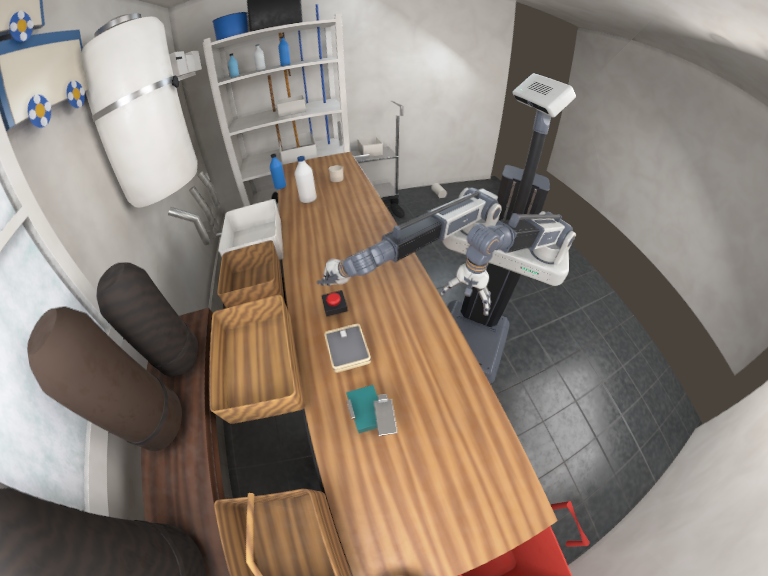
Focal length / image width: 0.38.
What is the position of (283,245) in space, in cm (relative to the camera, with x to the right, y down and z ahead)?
(-53.3, -22.5, 146.1)

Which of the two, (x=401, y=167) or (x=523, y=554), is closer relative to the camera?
(x=523, y=554)

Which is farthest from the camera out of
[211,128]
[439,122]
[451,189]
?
[451,189]

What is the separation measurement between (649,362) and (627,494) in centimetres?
126.3

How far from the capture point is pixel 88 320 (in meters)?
0.424

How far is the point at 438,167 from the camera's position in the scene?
11.508 ft

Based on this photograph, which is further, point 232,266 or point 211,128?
point 211,128

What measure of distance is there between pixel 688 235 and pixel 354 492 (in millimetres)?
4216

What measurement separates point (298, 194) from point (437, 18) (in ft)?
8.105

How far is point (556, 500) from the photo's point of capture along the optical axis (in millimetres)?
1247

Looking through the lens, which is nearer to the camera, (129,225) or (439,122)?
(129,225)

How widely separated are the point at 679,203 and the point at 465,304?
3284mm

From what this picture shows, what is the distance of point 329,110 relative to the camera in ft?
6.835

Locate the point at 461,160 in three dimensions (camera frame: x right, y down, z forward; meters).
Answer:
(1.037, -1.706, 3.519)

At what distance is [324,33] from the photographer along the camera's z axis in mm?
1948

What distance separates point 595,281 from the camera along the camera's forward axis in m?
2.492

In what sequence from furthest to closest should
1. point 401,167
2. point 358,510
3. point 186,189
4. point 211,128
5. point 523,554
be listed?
point 401,167 → point 211,128 → point 186,189 → point 523,554 → point 358,510

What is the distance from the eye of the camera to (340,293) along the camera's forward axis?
1.158 metres

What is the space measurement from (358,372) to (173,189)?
1.293 metres

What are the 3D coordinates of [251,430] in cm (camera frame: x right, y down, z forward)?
(-88.2, 94.8, 162.5)

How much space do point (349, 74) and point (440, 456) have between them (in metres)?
3.140

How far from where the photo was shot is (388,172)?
335.9 centimetres

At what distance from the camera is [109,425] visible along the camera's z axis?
44.2 centimetres
